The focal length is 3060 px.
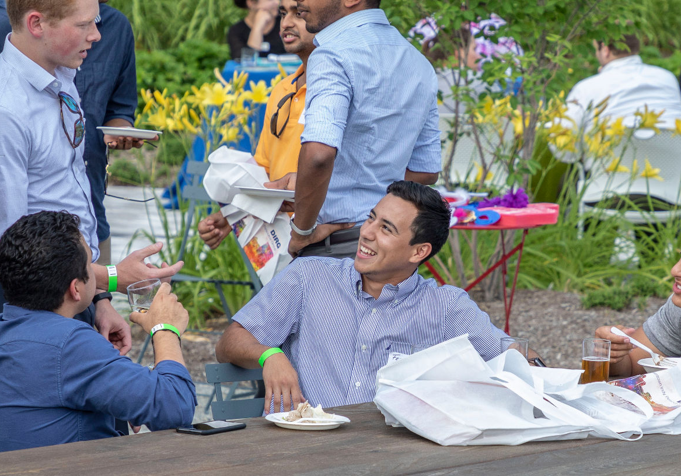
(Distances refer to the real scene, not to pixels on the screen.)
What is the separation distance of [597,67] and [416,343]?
28.7 feet

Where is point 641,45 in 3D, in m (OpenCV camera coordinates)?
(2.49, -1.60, 25.37)

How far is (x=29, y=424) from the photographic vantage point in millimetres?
6967

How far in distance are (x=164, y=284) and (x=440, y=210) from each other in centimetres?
80

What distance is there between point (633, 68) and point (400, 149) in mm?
6292

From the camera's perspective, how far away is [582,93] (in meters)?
15.8

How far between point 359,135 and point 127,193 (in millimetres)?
12182

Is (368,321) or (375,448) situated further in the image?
(368,321)

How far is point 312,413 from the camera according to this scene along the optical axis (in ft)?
22.5

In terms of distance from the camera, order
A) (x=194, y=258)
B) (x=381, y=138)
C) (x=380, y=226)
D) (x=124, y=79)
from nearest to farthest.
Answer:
(x=380, y=226), (x=381, y=138), (x=124, y=79), (x=194, y=258)

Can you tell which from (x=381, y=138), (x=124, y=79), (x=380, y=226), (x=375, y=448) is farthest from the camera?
(x=124, y=79)

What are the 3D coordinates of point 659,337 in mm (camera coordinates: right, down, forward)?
(867, 271, 8320)

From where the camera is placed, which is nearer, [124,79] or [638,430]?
[638,430]

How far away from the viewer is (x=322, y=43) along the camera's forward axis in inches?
368

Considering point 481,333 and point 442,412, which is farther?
point 481,333

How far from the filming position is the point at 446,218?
808cm

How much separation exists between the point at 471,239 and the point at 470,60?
1.15 metres

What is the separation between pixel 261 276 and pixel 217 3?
51.1 feet

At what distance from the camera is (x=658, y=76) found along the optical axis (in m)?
15.7

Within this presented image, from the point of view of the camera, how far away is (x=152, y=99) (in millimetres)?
15703

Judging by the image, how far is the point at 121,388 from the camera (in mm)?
6856

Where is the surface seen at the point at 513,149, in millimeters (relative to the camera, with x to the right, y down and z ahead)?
(855, -439, 15107)

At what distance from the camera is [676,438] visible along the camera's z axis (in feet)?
22.1
